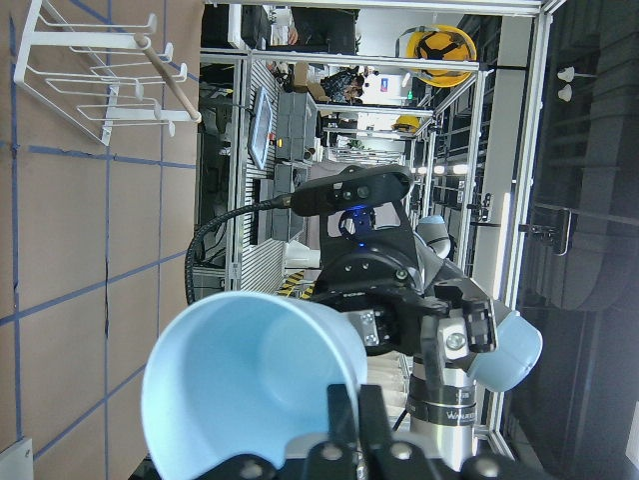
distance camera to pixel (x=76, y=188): 78cm.
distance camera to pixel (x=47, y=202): 71cm.
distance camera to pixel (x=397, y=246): 33cm.
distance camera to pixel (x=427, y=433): 50cm.
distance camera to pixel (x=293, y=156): 239cm.
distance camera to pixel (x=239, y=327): 21cm.
